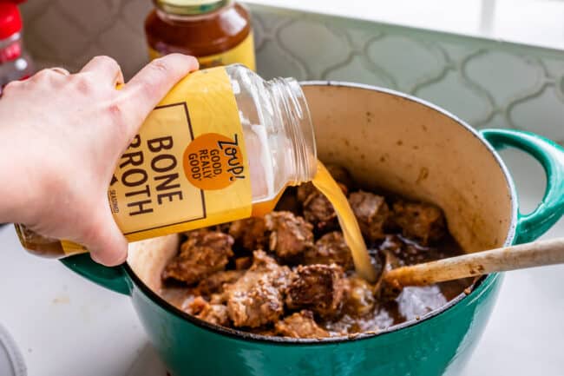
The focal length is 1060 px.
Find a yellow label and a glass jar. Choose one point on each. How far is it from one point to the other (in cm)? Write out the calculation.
Yellow label: pixel (183, 162), depth ≈ 61.9 cm
Glass jar: pixel (208, 120), depth ≈ 61.9 cm
Gap in the image plane ≈ 2.9 cm
Depth gap = 61.9 - 61.9 = 0.0 cm
Distance = sqrt(gap in the image plane^2 + depth gap^2) = sqrt(2.9^2 + 0.0^2) = 2.9 cm
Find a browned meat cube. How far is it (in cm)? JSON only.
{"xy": [258, 293], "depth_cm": 73.6}
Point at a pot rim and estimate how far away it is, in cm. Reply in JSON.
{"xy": [409, 324], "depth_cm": 59.6}
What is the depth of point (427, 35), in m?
0.894
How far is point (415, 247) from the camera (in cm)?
82.5
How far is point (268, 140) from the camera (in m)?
0.661
